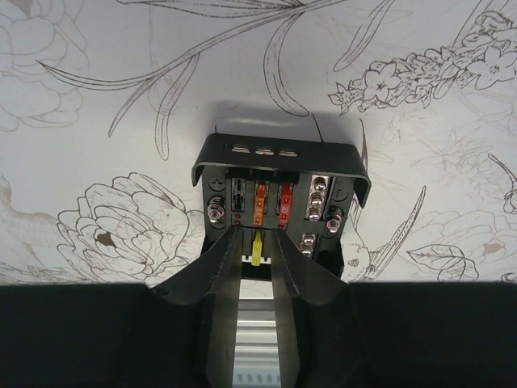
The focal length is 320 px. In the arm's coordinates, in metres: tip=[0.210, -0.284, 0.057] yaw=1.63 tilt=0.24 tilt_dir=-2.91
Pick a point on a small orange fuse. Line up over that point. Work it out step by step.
Small orange fuse: pixel (261, 190)
Spot straight below the gripper: (249, 197)
Error right in the image ≈ 0.006 m
Error up in the image ≈ 0.007 m
Image right, in the arm's axes = (cos(yaw), sin(yaw)) = (cos(1.63), sin(1.63)) = (-0.059, 0.998)
Image up, in the arm's axes = (-sin(yaw), cos(yaw)) = (-0.998, -0.059)
Move = error right × image right + error up × image up = 0.006 × (-0.059, 0.998) + 0.007 × (-0.998, -0.059) = (-0.007, 0.006) m
New position = tip + move = (0.210, -0.284) + (-0.007, 0.006) = (0.203, -0.278) m
Length of the move = √((-0.007)² + 0.006²) = 0.009 m
Lined up before the move (within 0.02 m)? 0.009 < 0.02, so yes
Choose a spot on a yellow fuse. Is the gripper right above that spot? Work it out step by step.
Yellow fuse: pixel (257, 244)
Spot straight below the gripper: (249, 197)
Error right in the image ≈ 0.004 m
Error up in the image ≈ -0.030 m
Image right, in the arm's axes = (cos(yaw), sin(yaw)) = (cos(1.63), sin(1.63)) = (-0.059, 0.998)
Image up, in the arm's axes = (-sin(yaw), cos(yaw)) = (-0.998, -0.059)
Move = error right × image right + error up × image up = 0.004 × (-0.059, 0.998) + (-0.030) × (-0.998, -0.059) = (0.030, 0.006) m
New position = tip + move = (0.210, -0.284) + (0.030, 0.006) = (0.240, -0.278) m
Length of the move = √(0.030² + 0.006²) = 0.031 m
Lined up (within 0.02 m)? 0.031 ≥ 0.02, so no
